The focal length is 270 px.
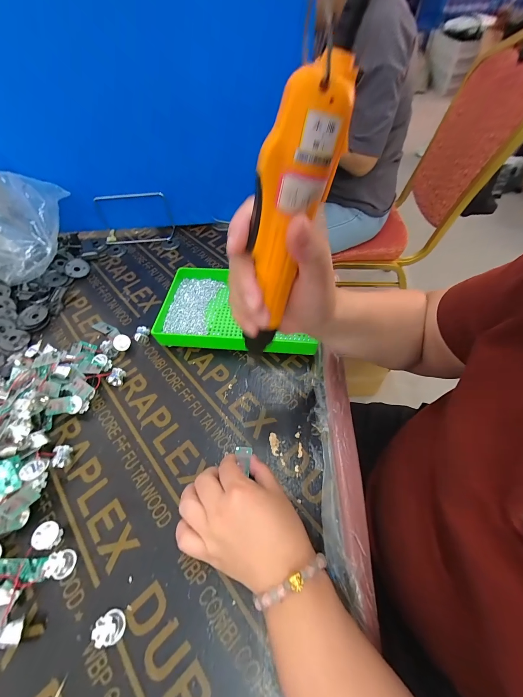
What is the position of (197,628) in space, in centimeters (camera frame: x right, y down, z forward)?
(-5.8, 25.5, 24.9)

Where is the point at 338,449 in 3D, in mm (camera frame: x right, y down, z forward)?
(90, 118, 321)

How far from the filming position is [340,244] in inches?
39.25

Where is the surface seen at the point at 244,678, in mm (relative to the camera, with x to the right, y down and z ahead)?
(-14, 277, 230)

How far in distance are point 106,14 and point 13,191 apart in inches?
12.70

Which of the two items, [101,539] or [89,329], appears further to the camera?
[89,329]

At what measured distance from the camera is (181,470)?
0.33 m

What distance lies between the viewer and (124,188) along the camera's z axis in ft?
1.83

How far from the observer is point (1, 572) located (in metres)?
0.27

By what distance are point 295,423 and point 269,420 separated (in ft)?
0.11

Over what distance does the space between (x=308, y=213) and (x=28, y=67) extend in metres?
0.53

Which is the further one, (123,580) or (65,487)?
(65,487)

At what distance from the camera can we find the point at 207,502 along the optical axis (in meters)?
0.26

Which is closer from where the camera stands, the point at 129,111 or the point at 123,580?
the point at 123,580

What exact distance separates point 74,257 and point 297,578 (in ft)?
2.11

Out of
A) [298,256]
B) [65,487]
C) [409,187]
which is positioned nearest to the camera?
[298,256]

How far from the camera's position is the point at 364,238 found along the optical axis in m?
0.98

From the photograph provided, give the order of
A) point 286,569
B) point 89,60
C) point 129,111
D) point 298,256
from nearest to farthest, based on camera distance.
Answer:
point 298,256 < point 286,569 < point 89,60 < point 129,111

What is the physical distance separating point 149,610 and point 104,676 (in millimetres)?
51

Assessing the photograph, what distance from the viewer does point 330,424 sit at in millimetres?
344

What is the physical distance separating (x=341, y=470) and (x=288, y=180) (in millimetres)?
287

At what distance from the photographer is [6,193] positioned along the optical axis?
0.48 metres

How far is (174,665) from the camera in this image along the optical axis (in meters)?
0.24
